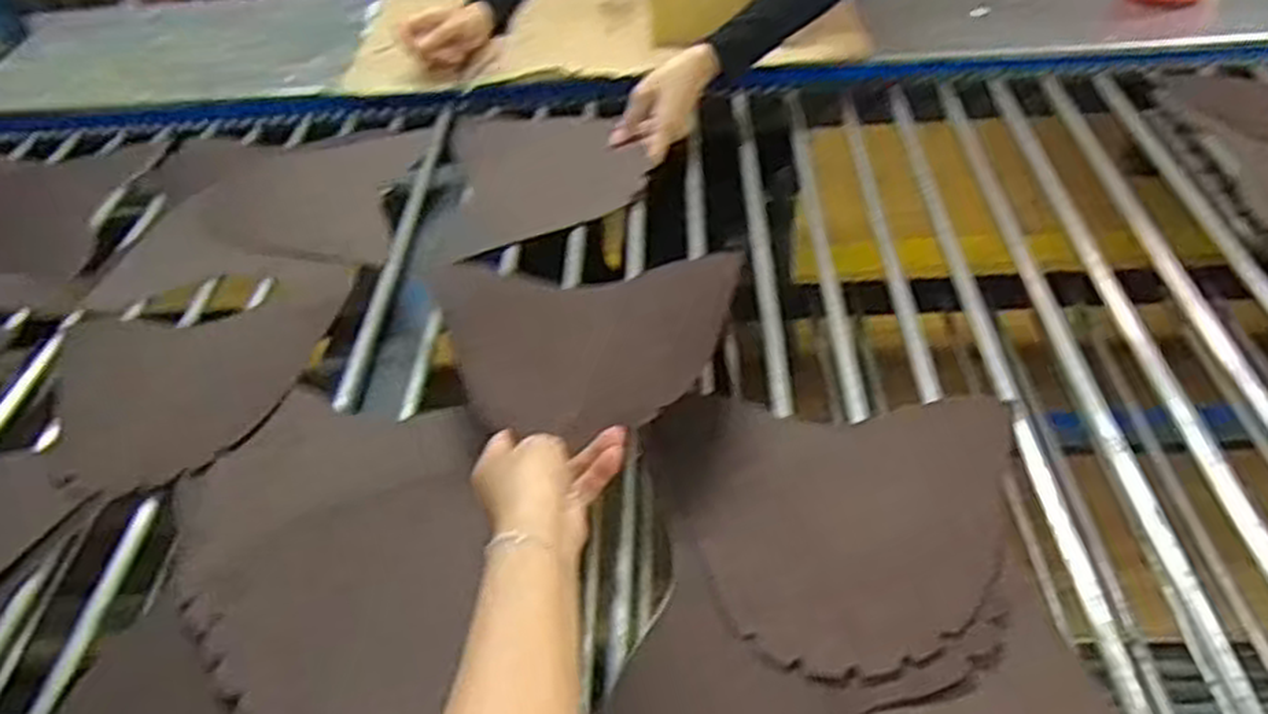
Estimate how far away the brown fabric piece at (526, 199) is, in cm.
93.3
